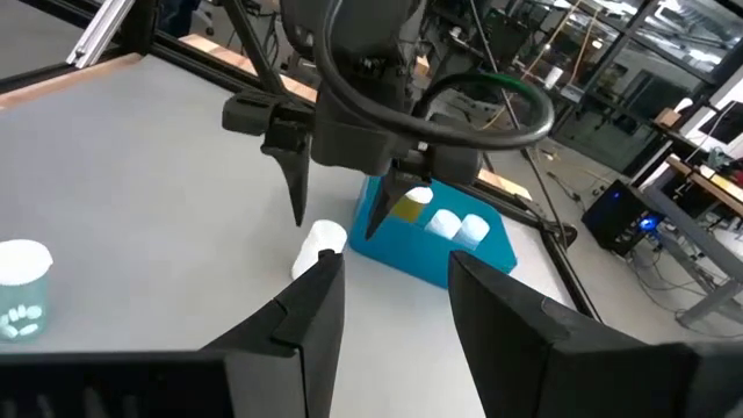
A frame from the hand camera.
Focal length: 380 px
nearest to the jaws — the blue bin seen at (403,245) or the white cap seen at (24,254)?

The white cap

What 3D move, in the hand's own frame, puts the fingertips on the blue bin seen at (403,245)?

Right: 0.025 m, down: 0.128 m, forward: 0.283 m

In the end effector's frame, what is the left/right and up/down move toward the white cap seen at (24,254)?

Left: 0.205 m, down: 0.042 m

